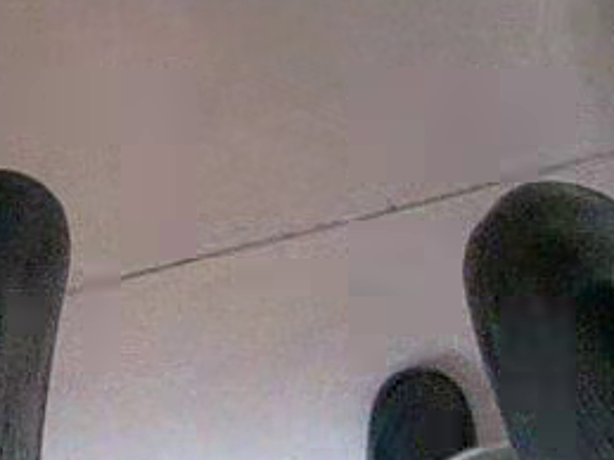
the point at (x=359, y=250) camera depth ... 25.0 in
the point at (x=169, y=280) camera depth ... 24.8 in
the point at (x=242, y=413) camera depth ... 25.2 in
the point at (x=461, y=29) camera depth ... 24.7 in
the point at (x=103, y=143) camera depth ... 24.7 in
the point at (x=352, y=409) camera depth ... 25.4 in
